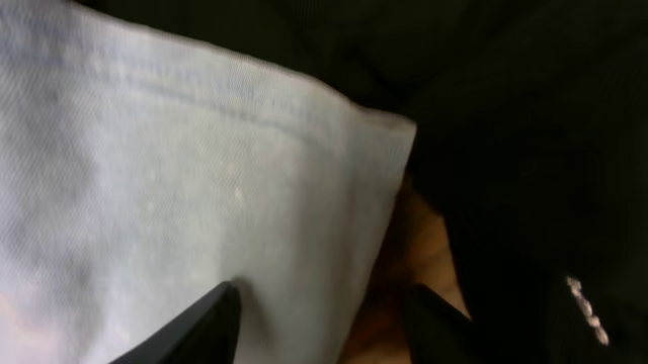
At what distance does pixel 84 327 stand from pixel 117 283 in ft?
0.06

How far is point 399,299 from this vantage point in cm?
9.9

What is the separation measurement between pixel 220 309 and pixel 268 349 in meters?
0.03

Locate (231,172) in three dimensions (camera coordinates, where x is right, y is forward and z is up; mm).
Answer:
(-27, 99, 2)

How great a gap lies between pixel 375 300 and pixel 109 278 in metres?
0.09

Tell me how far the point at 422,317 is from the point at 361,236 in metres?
0.03

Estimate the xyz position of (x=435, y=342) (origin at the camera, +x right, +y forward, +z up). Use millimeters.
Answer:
(25, 71, -35)

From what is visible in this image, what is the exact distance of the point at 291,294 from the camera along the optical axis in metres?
0.10

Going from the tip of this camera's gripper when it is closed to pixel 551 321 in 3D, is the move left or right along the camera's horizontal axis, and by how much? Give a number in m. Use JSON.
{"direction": "right", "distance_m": 0.061}

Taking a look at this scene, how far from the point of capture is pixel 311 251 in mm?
97

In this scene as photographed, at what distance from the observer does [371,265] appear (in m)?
0.10

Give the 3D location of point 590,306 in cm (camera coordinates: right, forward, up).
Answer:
(6.7, 8.1, -3.1)

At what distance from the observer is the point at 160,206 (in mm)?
108

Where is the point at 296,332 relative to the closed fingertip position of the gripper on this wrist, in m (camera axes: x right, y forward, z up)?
(-0.007, 0.004, -0.011)

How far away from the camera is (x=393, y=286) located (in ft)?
0.32

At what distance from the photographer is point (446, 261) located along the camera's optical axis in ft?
0.32

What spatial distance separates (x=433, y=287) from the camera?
9.8 centimetres

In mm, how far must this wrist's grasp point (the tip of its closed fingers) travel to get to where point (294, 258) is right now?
14

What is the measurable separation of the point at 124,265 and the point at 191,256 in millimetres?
25

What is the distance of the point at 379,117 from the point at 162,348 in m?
0.07

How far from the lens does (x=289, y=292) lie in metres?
0.10
